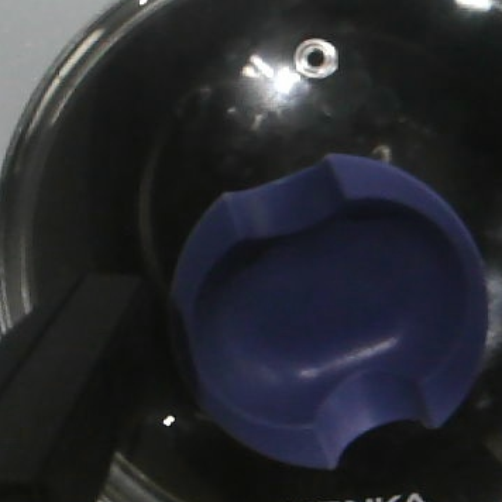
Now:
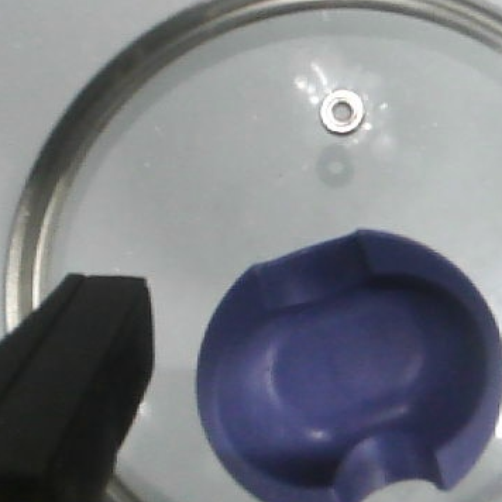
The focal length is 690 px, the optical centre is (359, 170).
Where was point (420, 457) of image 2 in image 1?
moved
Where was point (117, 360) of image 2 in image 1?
on the gripper
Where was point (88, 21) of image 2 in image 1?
out of view
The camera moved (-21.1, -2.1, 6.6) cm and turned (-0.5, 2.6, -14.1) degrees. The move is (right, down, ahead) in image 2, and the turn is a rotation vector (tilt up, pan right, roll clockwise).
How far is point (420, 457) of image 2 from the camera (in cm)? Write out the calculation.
In image 1: it moved, so can't triangulate
Depth ~ 14.6 cm
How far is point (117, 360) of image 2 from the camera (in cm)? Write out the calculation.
In image 1: it moves with the camera, so can't triangulate
Depth ~ 9.1 cm
